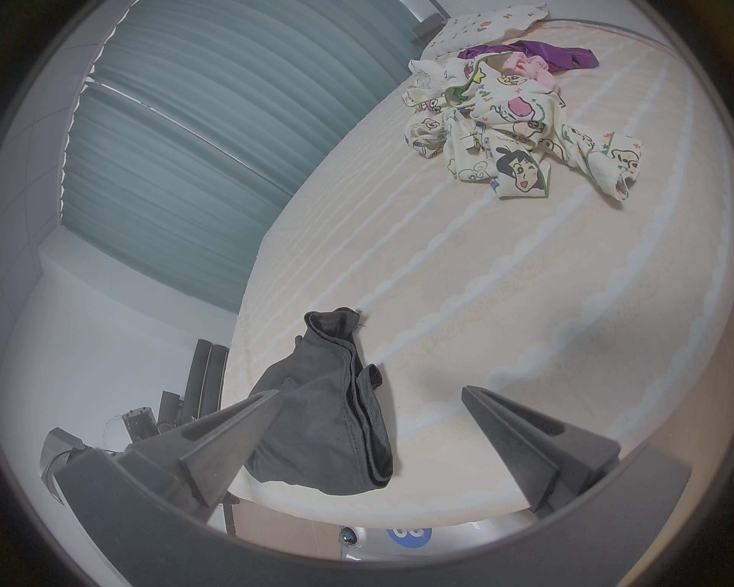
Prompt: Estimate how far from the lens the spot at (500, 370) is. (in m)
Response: 0.122 metres

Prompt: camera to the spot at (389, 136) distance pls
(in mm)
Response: 459 millimetres

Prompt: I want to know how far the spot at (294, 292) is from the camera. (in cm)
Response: 44.0 centimetres

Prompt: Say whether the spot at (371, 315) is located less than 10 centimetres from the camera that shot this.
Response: no

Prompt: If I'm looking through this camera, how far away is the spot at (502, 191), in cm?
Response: 16.2 centimetres

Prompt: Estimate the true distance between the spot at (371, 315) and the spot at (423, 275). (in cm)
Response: 7.9 centimetres

